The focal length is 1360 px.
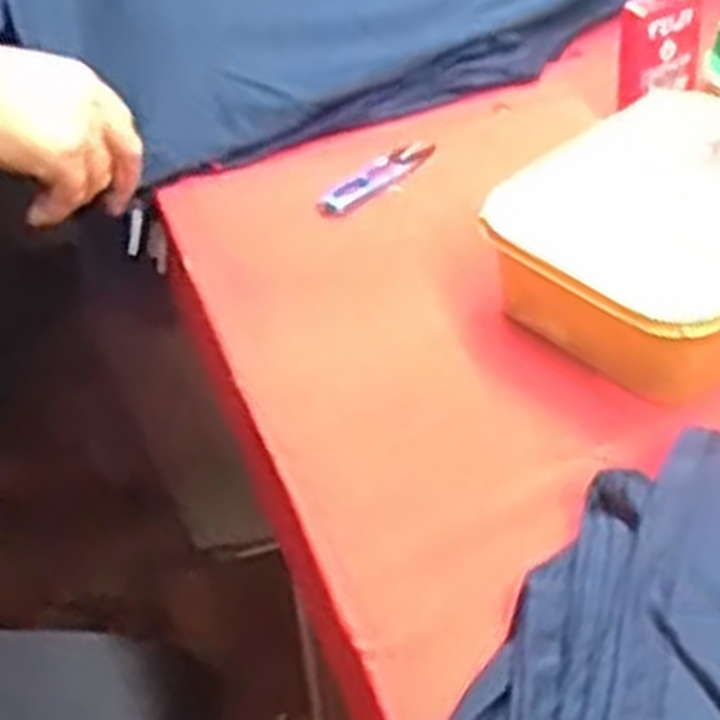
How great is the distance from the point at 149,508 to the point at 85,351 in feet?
0.751

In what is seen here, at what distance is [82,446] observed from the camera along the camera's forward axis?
185.0 centimetres

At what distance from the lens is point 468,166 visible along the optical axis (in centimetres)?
92.6

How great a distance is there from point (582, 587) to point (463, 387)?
0.170 m

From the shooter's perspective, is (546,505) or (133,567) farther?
(133,567)

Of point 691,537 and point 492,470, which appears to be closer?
point 691,537

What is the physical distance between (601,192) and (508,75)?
10.66 inches

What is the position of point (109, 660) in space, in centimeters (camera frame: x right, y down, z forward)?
(-15.2, 18.3, 85.1)

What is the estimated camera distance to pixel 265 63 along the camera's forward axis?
3.348ft

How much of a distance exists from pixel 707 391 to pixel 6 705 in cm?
45.3

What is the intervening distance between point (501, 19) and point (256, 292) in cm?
36.3

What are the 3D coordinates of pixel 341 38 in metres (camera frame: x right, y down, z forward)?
(-0.015, -0.252, 1.059)

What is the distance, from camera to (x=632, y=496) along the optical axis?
2.097ft

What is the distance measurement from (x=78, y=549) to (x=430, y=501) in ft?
3.944

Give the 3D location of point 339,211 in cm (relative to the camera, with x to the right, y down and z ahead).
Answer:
(-1.4, -9.8, 89.8)

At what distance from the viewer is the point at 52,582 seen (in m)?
1.792

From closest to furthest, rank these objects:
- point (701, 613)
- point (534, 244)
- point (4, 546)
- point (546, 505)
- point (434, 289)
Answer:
point (701, 613)
point (546, 505)
point (534, 244)
point (434, 289)
point (4, 546)

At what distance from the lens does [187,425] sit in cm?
187.7

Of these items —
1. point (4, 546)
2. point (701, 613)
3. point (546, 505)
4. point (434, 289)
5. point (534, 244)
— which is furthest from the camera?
point (4, 546)

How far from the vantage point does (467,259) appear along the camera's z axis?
2.773 feet

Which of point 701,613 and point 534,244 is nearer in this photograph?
point 701,613

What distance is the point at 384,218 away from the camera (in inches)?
35.07

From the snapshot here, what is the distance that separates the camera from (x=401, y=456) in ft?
2.347
